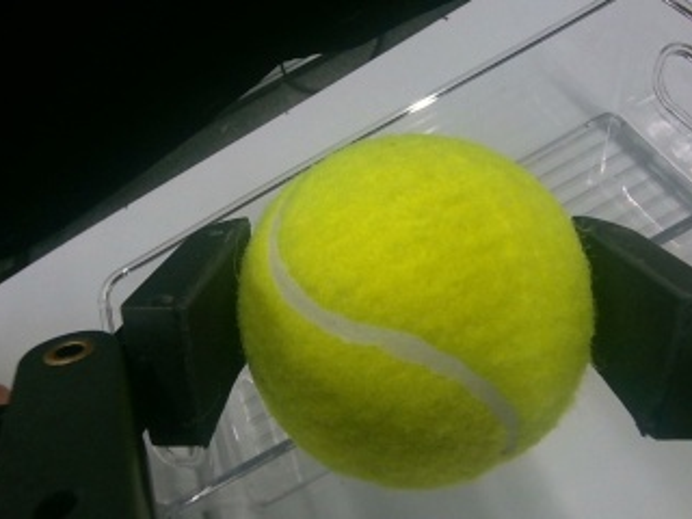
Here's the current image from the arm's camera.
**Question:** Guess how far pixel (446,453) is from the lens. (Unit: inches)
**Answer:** 2.9 in

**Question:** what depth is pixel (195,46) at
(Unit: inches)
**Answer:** 41.2 in

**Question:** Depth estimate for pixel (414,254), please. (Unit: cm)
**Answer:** 7.1 cm

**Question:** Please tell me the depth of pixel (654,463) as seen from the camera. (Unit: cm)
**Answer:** 17.1 cm

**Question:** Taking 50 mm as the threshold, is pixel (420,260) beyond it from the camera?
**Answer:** yes

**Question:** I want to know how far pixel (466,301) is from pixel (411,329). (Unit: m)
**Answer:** 0.009 m

